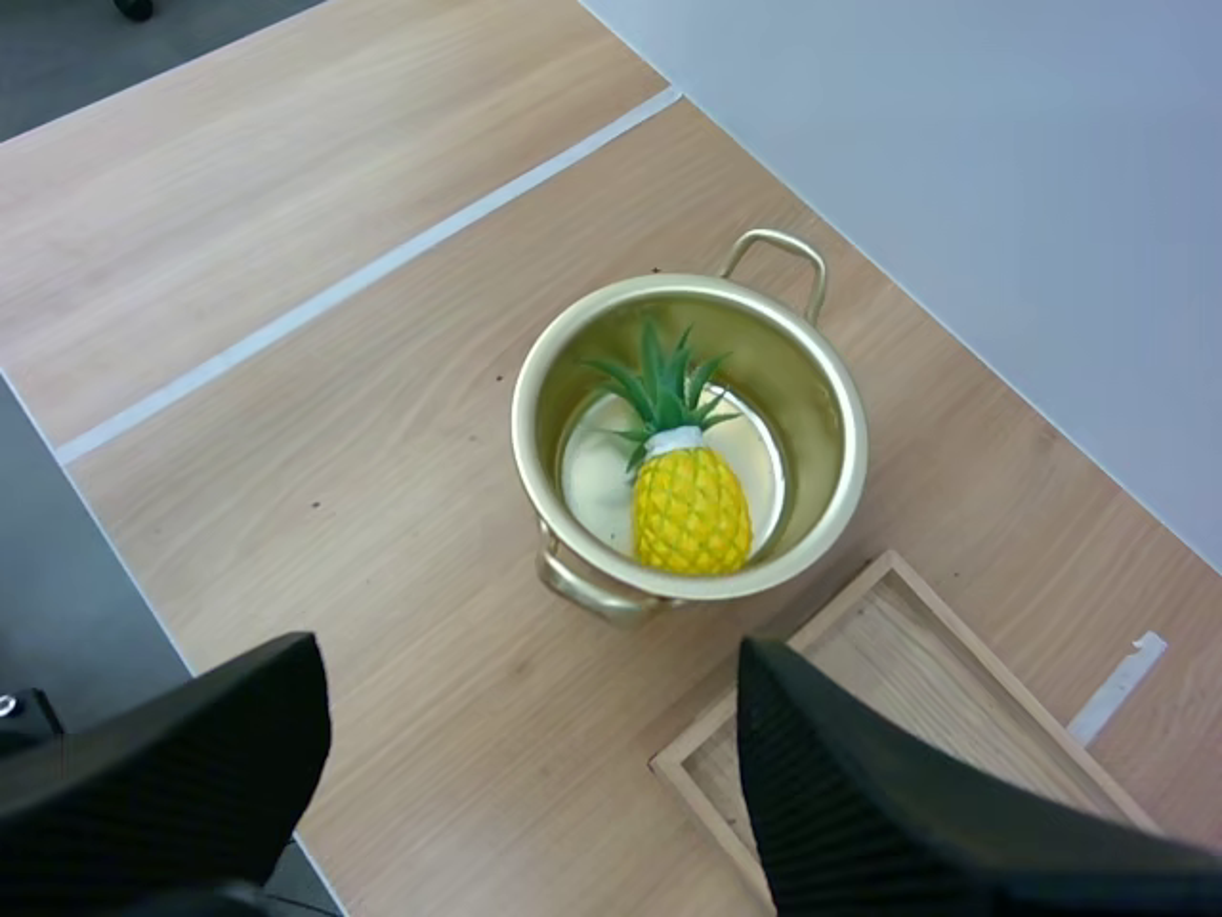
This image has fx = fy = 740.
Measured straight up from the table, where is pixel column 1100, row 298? 3.4 in.
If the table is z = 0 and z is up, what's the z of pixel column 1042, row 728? 0.9 in.
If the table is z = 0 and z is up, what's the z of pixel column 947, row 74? 5.1 in.
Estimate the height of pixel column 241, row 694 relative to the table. 11.1 in.
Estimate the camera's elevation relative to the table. 15.0 in.
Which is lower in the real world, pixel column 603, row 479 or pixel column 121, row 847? Pixel column 603, row 479.
